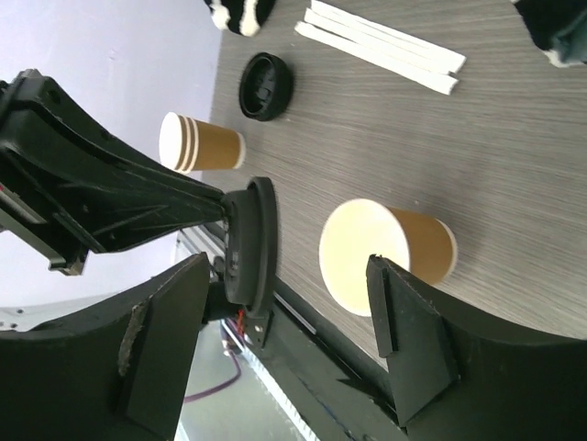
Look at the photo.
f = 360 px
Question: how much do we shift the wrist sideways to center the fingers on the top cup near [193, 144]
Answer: 0.15 m to the left

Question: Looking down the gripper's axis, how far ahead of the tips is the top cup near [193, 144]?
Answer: approx. 0.34 m

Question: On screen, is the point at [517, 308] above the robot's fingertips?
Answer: no

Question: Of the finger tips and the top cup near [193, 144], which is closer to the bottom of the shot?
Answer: the finger tips

